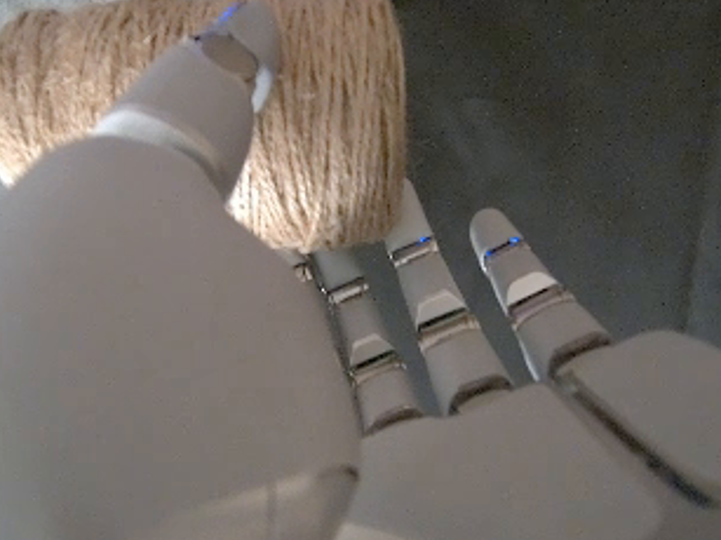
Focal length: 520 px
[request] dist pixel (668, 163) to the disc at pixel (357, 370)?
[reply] This photo doesn't show any disc.
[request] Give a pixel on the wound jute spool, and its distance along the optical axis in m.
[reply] (294, 120), 0.123 metres
